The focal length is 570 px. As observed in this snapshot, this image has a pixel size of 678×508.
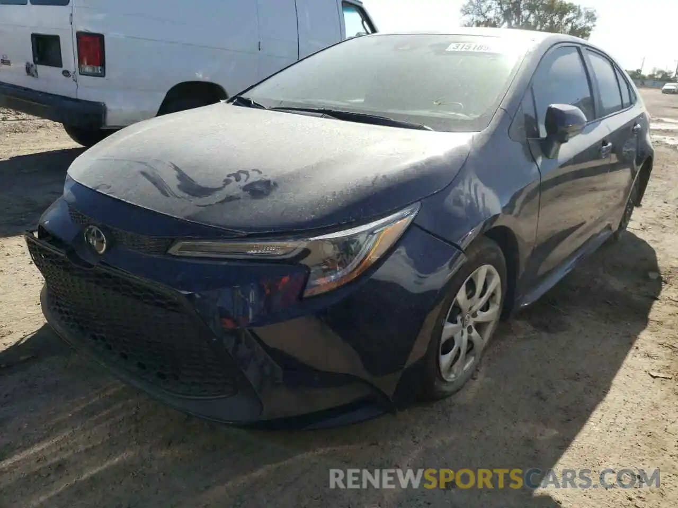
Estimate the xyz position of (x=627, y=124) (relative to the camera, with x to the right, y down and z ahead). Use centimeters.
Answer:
(196, -88, 386)

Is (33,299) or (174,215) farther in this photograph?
(33,299)

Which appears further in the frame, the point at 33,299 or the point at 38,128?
the point at 38,128

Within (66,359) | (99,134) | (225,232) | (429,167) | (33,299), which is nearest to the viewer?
(225,232)

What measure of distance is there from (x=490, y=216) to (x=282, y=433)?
119 centimetres

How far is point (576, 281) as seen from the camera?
390 cm

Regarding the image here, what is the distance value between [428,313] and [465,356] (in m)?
0.58

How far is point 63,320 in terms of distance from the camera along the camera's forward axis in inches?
87.7

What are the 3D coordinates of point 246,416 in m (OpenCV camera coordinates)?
(-0.30, 0.52, 1.82)

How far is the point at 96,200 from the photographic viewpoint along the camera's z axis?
79.4 inches

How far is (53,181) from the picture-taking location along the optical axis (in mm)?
5180

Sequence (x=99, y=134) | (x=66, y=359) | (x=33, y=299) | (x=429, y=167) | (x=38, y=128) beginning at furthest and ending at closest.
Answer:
(x=38, y=128) → (x=99, y=134) → (x=33, y=299) → (x=66, y=359) → (x=429, y=167)

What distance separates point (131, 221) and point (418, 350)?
1083 millimetres

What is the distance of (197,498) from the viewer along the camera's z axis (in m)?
1.90

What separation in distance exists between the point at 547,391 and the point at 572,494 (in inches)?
25.0

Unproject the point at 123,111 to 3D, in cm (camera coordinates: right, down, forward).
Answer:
(-193, -128, 507)

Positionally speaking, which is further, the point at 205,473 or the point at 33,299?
the point at 33,299

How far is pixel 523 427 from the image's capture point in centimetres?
237

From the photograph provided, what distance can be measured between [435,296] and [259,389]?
0.69 metres

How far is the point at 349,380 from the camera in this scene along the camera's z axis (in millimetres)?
1916

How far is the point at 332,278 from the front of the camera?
1812mm

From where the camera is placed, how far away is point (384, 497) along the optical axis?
197cm

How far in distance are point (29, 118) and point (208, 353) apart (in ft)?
28.2
